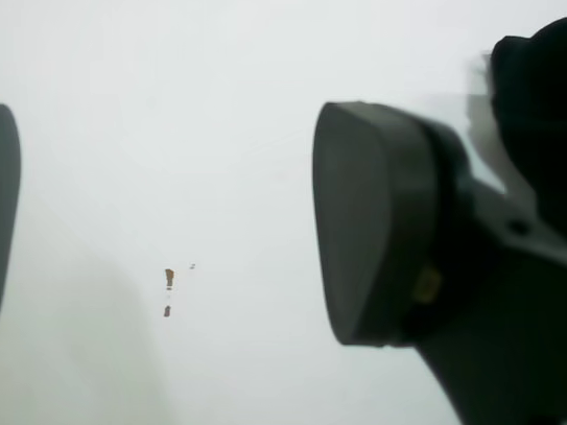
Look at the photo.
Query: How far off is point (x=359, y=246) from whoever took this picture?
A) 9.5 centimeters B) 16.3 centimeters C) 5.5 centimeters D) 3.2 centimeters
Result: A)
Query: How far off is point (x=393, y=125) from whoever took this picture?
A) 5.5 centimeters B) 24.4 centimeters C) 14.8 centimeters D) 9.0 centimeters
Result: D)
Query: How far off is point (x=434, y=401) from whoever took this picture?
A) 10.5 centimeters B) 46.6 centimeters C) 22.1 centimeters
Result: C)
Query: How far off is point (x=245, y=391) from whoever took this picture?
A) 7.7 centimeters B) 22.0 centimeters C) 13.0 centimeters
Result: B)
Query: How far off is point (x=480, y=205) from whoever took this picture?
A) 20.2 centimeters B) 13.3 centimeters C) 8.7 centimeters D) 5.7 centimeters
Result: C)
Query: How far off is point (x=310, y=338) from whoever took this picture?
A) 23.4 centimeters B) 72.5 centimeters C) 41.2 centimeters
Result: A)
